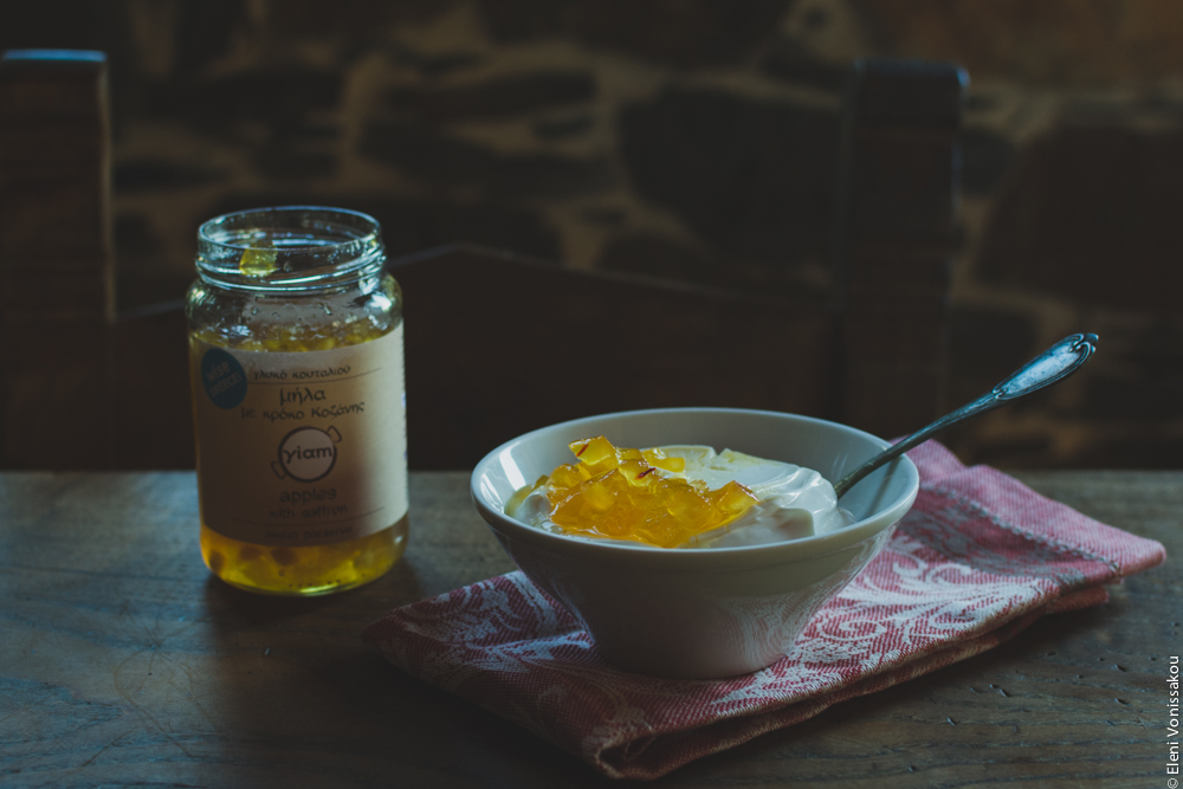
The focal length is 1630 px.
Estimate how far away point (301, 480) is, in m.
0.525
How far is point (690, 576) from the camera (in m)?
0.446
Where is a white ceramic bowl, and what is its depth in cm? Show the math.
Location: (696, 582)
Opposite edges: (508, 550), (898, 522)
Size in pixels = √((898 - 508)² + (550 - 522)²) = 391 px
Physical size ≈ 11.2 cm
Distance = focal length · physical size / size in pixels = 1630 · 11.2 / 391 = 46.7 cm
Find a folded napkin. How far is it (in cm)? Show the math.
Location: (842, 654)
Opposite edges: (399, 666), (1162, 548)
Size in pixels = √((1162 - 399)² + (666 - 548)²) = 772 px
Physical size ≈ 23.7 cm
Distance = focal length · physical size / size in pixels = 1630 · 23.7 / 772 = 50.0 cm
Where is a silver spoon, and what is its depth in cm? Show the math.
Location: (993, 399)
Opposite edges: (834, 486), (1094, 340)
Size in pixels = √((1094 - 834)² + (486 - 340)²) = 298 px
Physical size ≈ 9.5 cm
Distance = focal length · physical size / size in pixels = 1630 · 9.5 / 298 = 52.0 cm
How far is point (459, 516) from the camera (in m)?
0.617
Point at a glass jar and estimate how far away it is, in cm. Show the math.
Location: (299, 401)
Opposite edges: (289, 206), (306, 593)
Size in pixels = √((306 - 289)² + (593 - 206)²) = 387 px
Physical size ≈ 12.6 cm
Distance = focal length · physical size / size in pixels = 1630 · 12.6 / 387 = 53.1 cm
